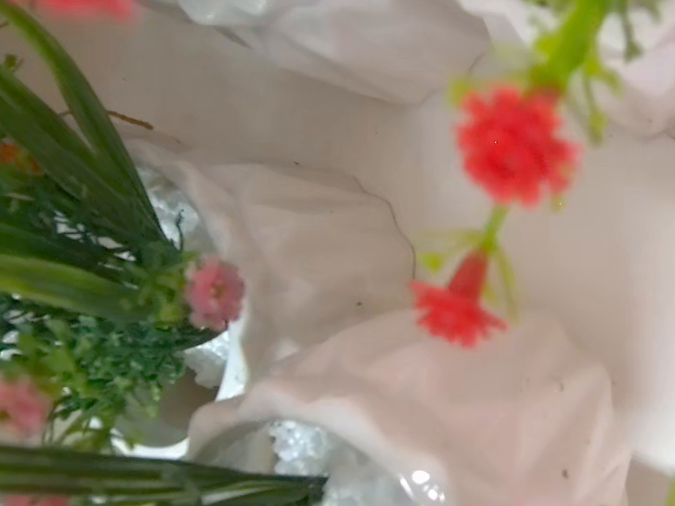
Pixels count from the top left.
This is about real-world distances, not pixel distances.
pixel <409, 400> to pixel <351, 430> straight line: 1.2 centimeters
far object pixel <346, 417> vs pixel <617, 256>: Pixel <617, 256>
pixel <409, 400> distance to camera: 9.3 centimeters
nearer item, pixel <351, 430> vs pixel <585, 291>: Pixel <351, 430>
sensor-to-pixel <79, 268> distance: 14.7 centimeters
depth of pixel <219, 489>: 10.6 centimeters
